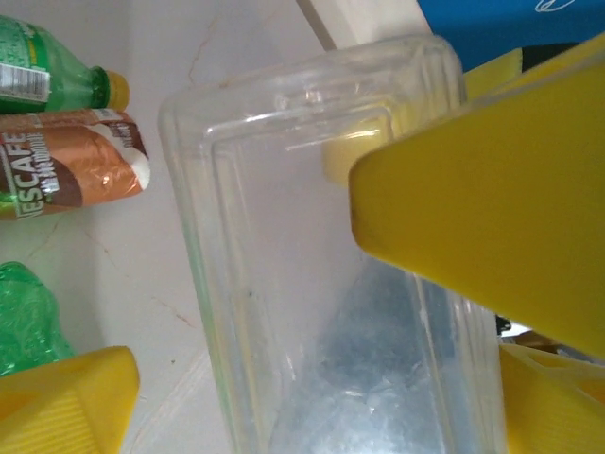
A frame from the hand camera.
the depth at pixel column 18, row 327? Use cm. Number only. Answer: 17.1
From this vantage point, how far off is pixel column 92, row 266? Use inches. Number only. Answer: 9.9
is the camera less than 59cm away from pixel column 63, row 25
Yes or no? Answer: yes
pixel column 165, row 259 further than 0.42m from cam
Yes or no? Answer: no
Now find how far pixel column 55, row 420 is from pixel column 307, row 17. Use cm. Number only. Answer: 60.9
